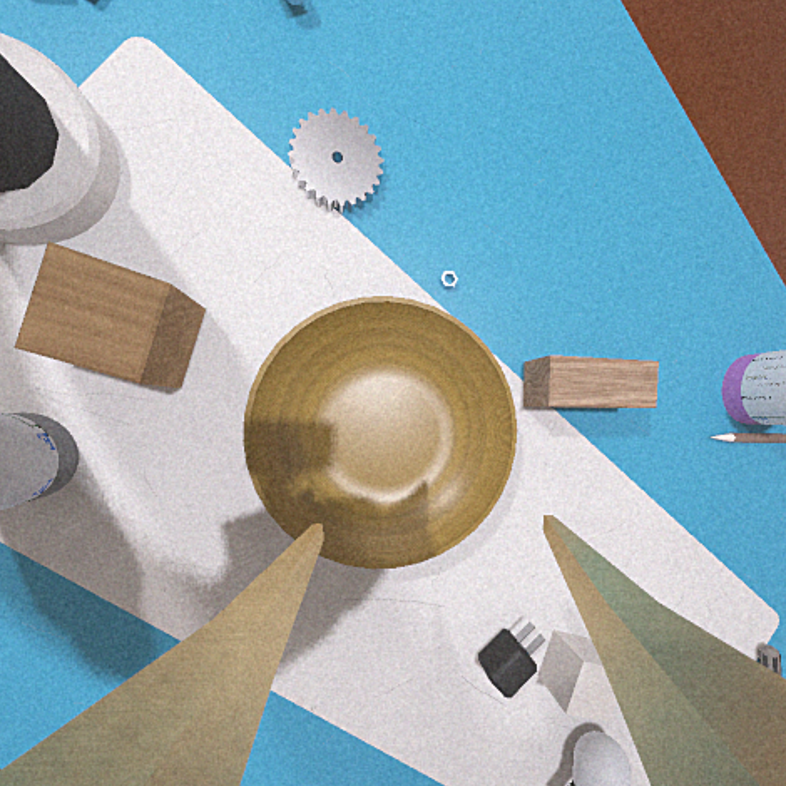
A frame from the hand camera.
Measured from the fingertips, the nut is 18.2 centimeters away.
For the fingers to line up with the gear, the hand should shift 5.5 centimeters left.
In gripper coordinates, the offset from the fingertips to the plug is 5.3 centimeters right, 15.2 centimeters down and 8.1 centimeters forward.
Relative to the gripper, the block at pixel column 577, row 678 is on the right.
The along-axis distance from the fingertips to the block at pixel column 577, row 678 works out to 7.7 centimeters.
